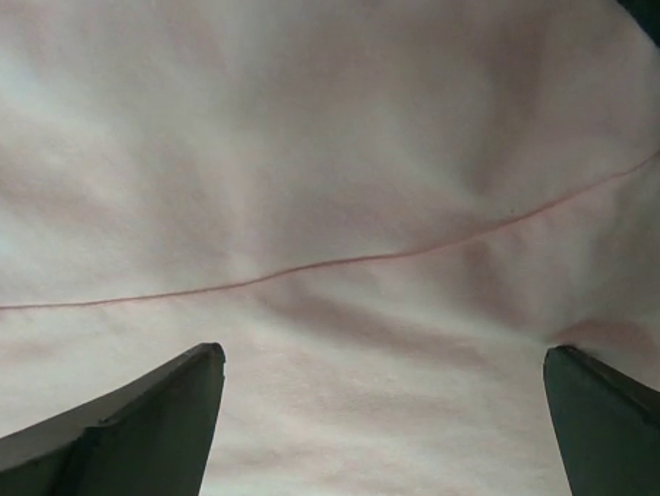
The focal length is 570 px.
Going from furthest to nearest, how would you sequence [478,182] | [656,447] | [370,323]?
[370,323] > [478,182] > [656,447]

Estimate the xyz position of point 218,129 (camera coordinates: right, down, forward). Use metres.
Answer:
(-0.028, -0.030, 0.148)

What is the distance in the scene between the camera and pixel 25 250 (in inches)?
7.05

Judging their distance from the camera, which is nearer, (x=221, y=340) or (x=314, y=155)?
(x=314, y=155)

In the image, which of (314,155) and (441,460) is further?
(441,460)

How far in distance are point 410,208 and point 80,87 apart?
90 millimetres

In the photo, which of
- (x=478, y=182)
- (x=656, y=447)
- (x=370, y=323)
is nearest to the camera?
(x=656, y=447)

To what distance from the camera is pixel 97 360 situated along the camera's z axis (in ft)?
0.62

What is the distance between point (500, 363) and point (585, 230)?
45 millimetres

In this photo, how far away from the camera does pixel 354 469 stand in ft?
0.60

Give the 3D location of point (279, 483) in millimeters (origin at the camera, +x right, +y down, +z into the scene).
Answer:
(-17, 82, 194)

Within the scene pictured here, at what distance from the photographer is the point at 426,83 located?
13.0 cm

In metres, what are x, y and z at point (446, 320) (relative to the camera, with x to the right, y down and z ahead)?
(0.032, 0.020, 0.152)

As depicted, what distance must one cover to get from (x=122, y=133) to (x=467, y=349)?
109 mm

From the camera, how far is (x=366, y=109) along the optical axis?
0.14 m

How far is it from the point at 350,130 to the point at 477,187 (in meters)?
0.03

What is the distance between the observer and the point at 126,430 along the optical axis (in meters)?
0.10

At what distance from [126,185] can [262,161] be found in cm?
4.1

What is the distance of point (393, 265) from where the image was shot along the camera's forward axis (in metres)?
0.15

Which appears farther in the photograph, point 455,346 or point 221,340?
point 221,340

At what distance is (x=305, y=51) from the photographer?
13.4 cm

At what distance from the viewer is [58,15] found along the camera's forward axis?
0.15 m

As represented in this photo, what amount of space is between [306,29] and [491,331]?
89 millimetres
